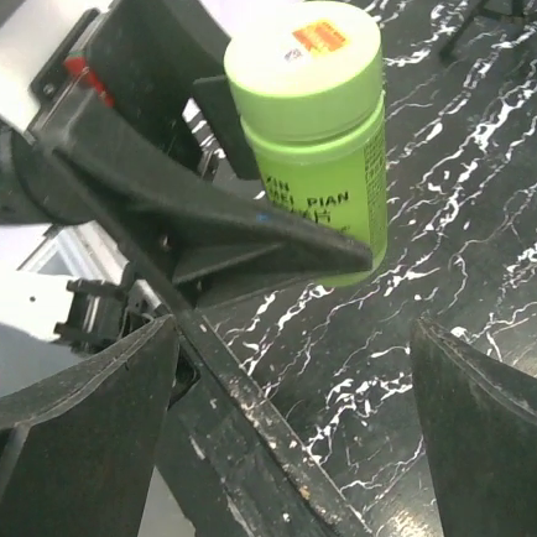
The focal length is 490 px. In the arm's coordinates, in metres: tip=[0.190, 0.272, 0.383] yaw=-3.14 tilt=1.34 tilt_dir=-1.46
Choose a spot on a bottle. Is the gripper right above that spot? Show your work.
Bottle: pixel (305, 68)
Going straight down, the gripper lands at: (453, 442)
Offset right in the picture ≈ 0.020 m, ignoring height (the point only appears left of the landing spot because of the viewpoint)
Offset up in the picture ≈ 0.067 m
Picture right, in the arm's axes = (cos(yaw), sin(yaw)) = (cos(-3.14), sin(-3.14)) = (-1.000, -0.002)
Picture up, in the arm's axes = (-sin(yaw), cos(yaw)) = (0.002, -1.000)
Move = offset right × picture right + offset up × picture up = 0.020 × (-1.000, -0.002) + 0.067 × (0.002, -1.000) = (-0.020, -0.067) m
Target = tip + move = (0.190, 0.272) + (-0.020, -0.067) = (0.170, 0.205) m
Distance to move = √((-0.020)² + (-0.067)²) = 0.070 m
Lined up (within 0.02 m)? 0.070 ≥ 0.02, so no
